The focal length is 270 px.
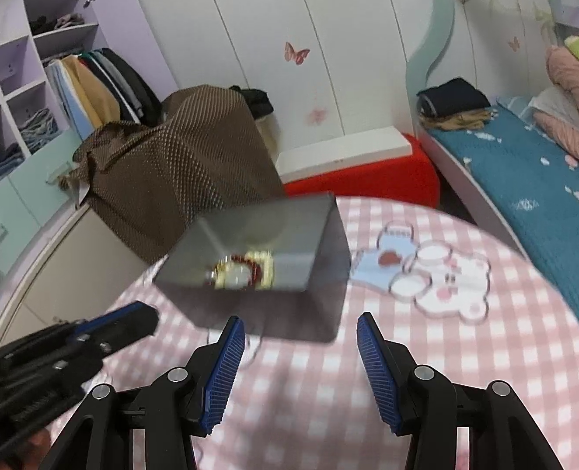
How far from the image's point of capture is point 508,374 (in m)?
0.114

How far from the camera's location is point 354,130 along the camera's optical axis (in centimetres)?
135.9

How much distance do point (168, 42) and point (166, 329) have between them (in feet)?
4.852

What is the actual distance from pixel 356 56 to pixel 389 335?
135.2cm

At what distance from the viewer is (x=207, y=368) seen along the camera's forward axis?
3.15 inches

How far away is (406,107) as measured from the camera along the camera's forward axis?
4.020 ft

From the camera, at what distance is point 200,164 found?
2.293 feet

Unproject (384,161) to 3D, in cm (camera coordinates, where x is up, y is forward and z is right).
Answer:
(32.8, 110.5, 40.9)

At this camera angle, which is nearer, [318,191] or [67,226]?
[67,226]

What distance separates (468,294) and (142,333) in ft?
0.750

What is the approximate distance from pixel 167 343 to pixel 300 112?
1.332m

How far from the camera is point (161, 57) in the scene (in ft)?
3.527

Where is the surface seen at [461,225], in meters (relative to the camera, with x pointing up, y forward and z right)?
(0.012, 0.225, 0.166)

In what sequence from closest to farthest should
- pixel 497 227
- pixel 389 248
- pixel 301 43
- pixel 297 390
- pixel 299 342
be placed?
pixel 297 390 → pixel 299 342 → pixel 389 248 → pixel 497 227 → pixel 301 43

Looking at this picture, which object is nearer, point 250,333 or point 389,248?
point 250,333

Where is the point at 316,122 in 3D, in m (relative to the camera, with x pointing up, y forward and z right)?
(0.600, 1.353, 0.139)

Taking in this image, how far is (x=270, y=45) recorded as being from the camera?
109.6 centimetres

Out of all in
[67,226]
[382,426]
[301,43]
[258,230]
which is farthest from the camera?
[301,43]

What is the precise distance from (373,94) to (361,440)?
143.7 cm

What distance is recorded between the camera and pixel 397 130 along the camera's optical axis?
1.314m

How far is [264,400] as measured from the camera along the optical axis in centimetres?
16.7

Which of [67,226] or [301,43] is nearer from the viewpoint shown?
[67,226]

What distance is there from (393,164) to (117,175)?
41.78 inches
